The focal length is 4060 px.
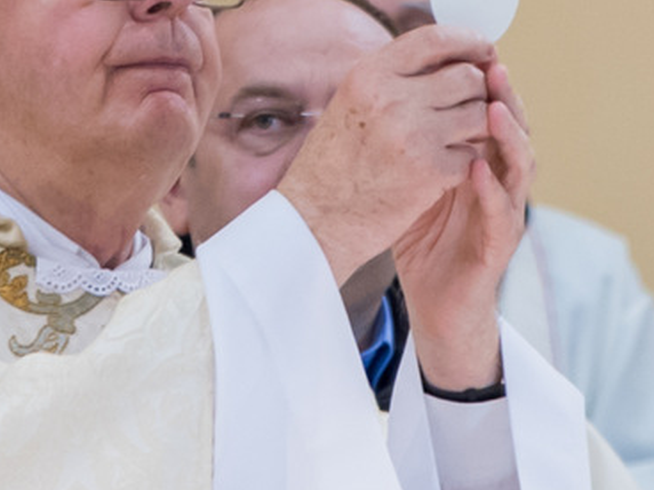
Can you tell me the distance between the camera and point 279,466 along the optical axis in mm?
3265

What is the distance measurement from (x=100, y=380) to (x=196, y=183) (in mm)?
3452

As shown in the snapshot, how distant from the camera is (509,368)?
3.85 meters

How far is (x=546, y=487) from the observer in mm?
3745

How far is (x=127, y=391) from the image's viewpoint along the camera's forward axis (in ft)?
10.5

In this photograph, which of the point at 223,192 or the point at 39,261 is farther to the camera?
the point at 223,192

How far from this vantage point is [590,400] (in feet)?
28.0

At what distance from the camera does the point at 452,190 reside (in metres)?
3.91

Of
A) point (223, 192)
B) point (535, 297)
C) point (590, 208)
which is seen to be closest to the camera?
point (223, 192)

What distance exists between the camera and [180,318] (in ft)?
10.8

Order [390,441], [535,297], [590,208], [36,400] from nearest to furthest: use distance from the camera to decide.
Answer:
1. [36,400]
2. [390,441]
3. [535,297]
4. [590,208]

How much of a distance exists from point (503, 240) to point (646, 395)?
16.7 feet

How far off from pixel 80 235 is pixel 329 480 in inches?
62.7

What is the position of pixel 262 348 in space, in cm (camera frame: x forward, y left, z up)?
(332, 5, -8)

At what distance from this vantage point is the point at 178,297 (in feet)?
10.9

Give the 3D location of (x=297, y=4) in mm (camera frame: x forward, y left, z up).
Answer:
(6639, 48, 394)

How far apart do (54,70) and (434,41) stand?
48.2 inches

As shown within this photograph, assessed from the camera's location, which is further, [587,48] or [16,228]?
[587,48]

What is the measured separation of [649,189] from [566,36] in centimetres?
48

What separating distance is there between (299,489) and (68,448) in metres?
0.20

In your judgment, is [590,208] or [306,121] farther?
[590,208]

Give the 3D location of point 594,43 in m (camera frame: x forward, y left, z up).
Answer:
(11.14, -0.73, 0.55)

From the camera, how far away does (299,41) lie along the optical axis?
6.57 m
